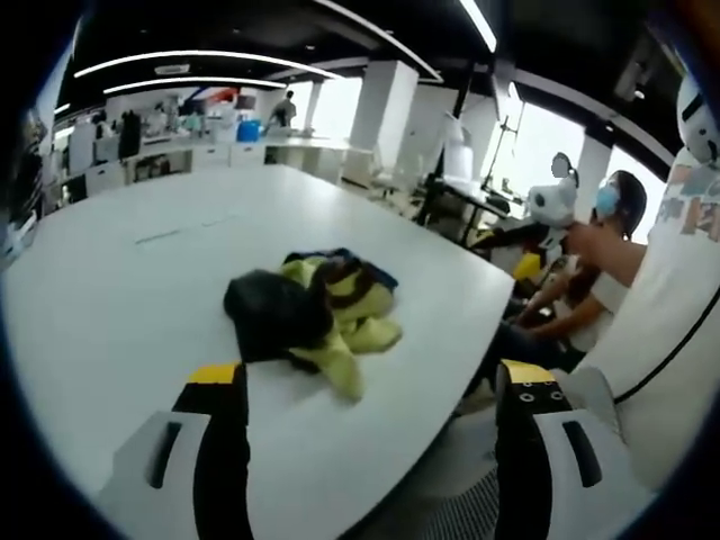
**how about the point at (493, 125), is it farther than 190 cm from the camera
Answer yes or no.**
Yes.

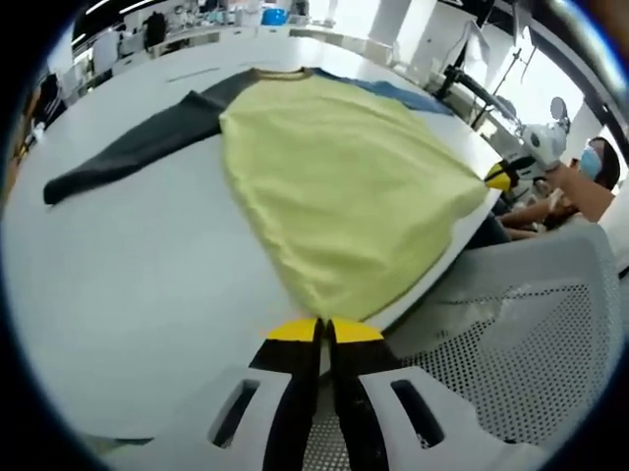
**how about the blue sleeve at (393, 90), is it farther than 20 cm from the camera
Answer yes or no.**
Yes.

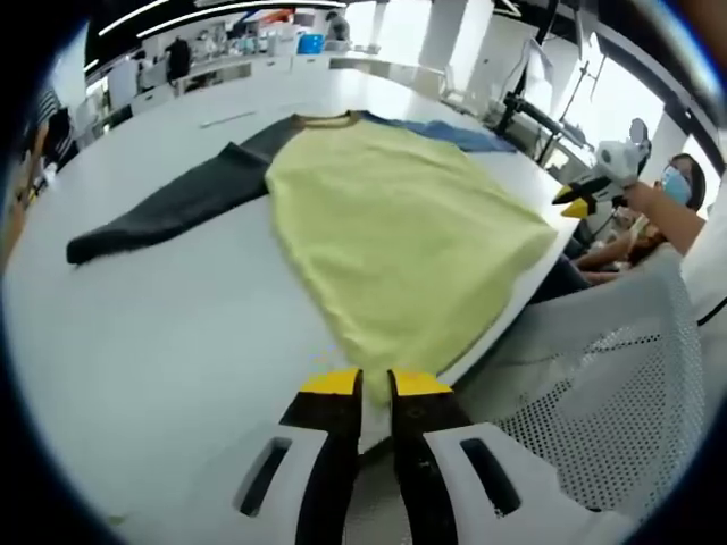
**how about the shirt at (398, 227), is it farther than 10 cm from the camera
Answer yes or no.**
Yes.

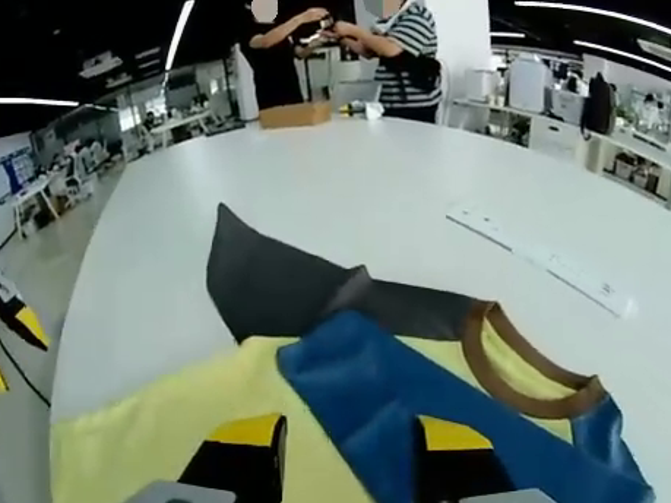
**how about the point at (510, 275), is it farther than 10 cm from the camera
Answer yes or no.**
Yes.

